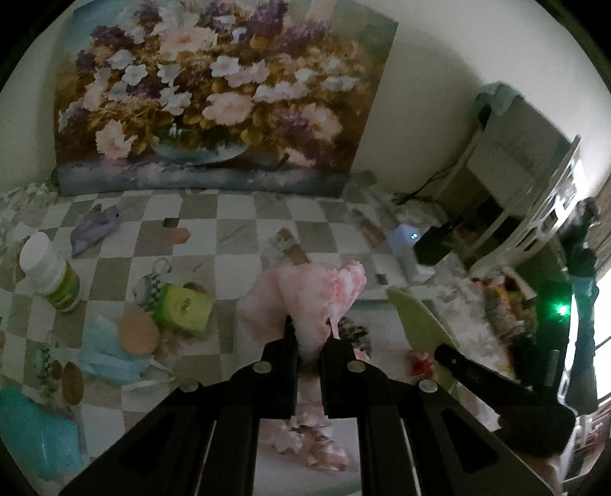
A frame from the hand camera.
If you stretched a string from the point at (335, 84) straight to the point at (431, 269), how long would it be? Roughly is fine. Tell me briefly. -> I'd say 37 cm.
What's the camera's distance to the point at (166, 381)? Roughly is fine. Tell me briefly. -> Looks like 20 cm.
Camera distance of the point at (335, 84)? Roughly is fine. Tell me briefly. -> I'd estimate 31 cm.
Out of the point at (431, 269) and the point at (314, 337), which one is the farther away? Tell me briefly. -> The point at (431, 269).
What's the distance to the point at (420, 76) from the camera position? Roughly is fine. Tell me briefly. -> That's 34 cm.
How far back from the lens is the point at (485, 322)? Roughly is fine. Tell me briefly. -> Estimated at 40 cm.
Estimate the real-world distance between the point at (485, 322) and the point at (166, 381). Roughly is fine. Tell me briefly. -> Around 59 cm.
